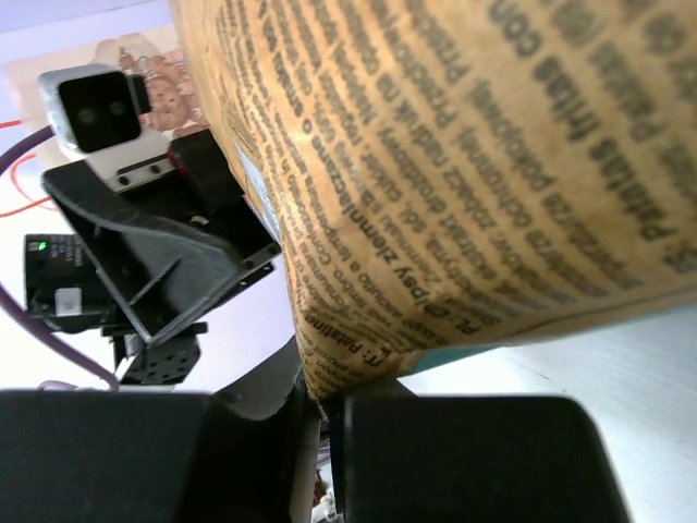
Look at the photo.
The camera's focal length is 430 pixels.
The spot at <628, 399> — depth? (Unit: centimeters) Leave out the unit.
16.8

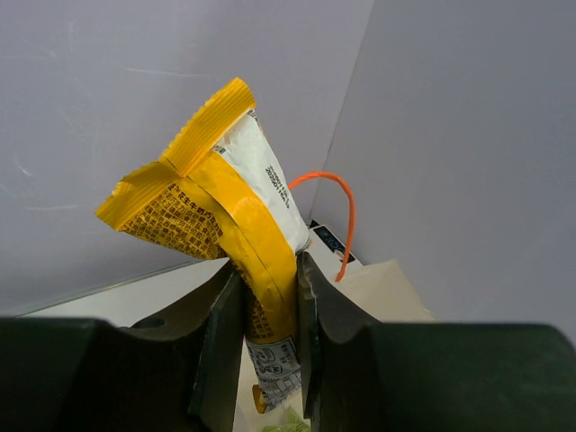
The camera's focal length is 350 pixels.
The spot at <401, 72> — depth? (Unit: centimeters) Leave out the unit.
53.1

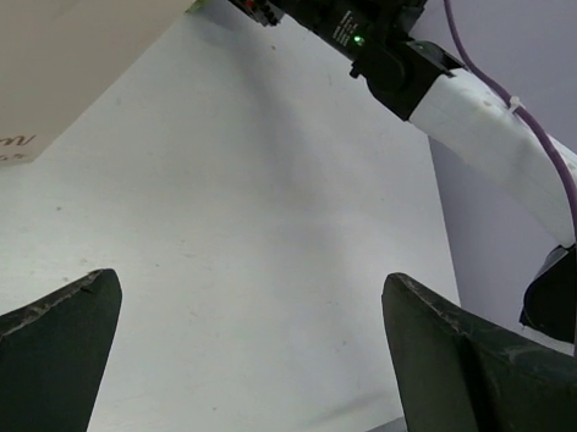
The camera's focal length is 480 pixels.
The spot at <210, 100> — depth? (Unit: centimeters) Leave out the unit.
50.9

